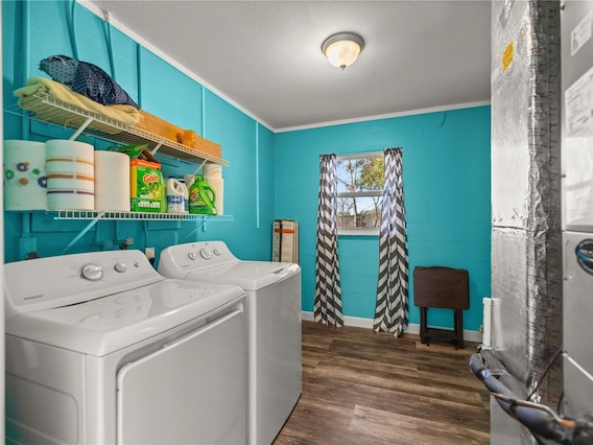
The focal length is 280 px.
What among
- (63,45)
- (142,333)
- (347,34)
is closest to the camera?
(142,333)

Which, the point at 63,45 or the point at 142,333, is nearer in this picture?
the point at 142,333

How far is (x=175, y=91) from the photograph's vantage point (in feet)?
6.86

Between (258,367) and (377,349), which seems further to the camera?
(377,349)

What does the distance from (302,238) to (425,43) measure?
237 centimetres

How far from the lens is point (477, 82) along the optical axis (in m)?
2.43

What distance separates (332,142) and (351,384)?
2.63m

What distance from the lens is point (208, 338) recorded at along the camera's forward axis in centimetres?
107

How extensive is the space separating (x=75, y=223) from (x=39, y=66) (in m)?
0.72

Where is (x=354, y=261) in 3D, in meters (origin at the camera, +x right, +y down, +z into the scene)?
(0.71, 0.48, 3.35)

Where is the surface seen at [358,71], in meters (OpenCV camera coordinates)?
(0.51, -1.24, 2.26)

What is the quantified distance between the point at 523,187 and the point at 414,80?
2.03 metres

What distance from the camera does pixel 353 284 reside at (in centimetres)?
335

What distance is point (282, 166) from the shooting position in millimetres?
3687

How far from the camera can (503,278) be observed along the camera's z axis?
94 centimetres

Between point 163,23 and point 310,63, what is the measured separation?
1.01 m

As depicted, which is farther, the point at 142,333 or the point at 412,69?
the point at 412,69

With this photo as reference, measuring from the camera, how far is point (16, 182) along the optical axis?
1.05 meters

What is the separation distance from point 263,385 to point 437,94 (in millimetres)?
2915

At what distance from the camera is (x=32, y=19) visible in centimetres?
129

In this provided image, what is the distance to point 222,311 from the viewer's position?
121cm

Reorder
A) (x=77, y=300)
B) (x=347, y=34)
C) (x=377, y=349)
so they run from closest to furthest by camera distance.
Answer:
(x=77, y=300) < (x=347, y=34) < (x=377, y=349)

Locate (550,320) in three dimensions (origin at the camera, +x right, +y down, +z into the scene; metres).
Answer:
(0.69, 0.26, 0.73)
